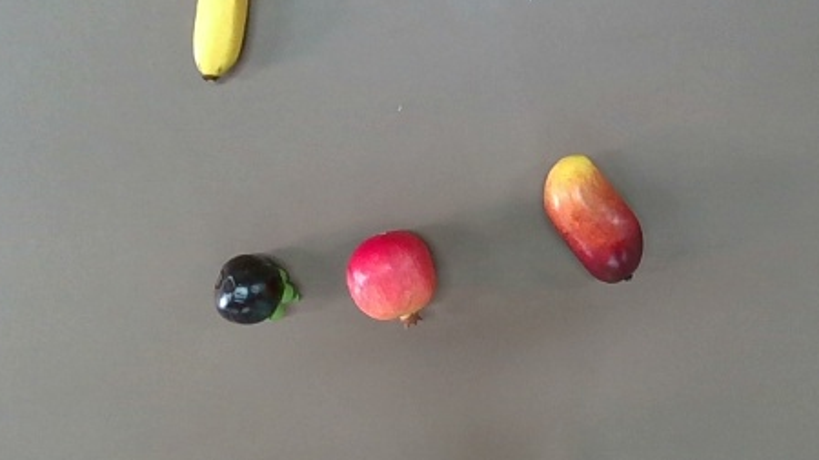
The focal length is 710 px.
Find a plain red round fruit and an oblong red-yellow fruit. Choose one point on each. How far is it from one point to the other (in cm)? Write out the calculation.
Plain red round fruit: at (390, 266), depth ≈ 60.1 cm
Oblong red-yellow fruit: at (588, 211), depth ≈ 60.3 cm
Gap in the image plane ≈ 17.5 cm
Depth gap = 60.3 - 60.1 = 0.2 cm
Distance = √(gap in the image plane² + depth gap²) = √(17.5² + 0.2²) = 17.5 cm
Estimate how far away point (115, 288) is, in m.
0.670
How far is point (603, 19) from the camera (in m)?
0.607
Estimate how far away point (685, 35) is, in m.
0.611
